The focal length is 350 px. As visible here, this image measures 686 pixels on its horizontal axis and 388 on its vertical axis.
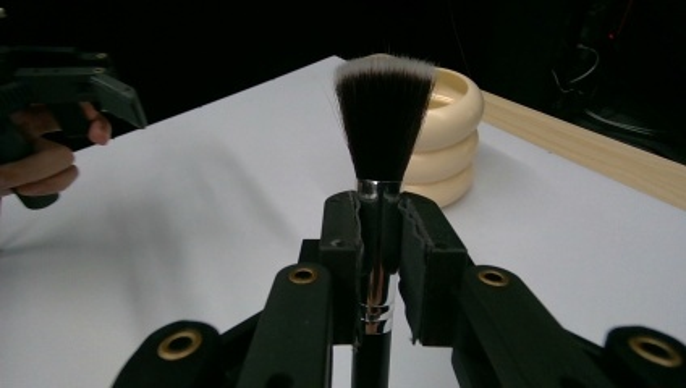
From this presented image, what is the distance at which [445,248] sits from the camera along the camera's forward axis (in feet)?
0.227

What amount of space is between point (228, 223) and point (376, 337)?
27.7 centimetres

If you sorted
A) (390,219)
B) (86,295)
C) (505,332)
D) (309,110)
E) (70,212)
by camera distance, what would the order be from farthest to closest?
(309,110)
(70,212)
(86,295)
(390,219)
(505,332)

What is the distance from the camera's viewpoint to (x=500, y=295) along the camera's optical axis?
61mm

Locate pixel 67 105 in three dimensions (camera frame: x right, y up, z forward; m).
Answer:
(-0.181, 0.058, 0.229)

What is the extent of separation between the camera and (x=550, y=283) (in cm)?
24.9

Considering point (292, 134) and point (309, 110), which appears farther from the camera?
point (309, 110)

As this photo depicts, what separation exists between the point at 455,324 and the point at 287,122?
1.416 feet

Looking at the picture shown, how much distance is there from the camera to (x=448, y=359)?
0.220 metres

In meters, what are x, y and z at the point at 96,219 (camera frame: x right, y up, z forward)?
(-0.263, -0.027, 0.373)

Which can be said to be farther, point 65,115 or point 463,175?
point 463,175

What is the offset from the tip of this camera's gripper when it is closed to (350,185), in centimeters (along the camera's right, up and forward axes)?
(-0.1, 1.5, 24.5)

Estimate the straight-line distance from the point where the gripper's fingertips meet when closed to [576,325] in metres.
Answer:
0.198

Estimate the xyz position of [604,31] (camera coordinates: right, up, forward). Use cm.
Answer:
(105.2, 65.2, 140.2)

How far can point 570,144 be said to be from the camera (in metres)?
0.399

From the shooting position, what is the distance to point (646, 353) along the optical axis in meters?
0.052

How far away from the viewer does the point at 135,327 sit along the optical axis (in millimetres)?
267

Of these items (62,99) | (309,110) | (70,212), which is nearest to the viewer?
(62,99)

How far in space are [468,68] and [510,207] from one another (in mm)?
1287

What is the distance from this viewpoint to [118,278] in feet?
1.003

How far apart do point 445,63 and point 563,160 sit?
3.985 feet

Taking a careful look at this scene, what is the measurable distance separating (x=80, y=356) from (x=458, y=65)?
1.479 m

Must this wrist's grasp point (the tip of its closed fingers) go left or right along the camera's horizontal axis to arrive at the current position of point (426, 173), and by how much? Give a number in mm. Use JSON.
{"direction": "right", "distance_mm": 58}

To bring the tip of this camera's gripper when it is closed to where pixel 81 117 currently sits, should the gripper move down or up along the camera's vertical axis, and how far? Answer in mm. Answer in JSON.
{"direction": "up", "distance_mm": 59}

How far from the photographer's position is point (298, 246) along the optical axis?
30.7cm

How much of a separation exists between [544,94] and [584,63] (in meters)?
0.224

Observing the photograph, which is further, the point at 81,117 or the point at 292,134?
the point at 292,134
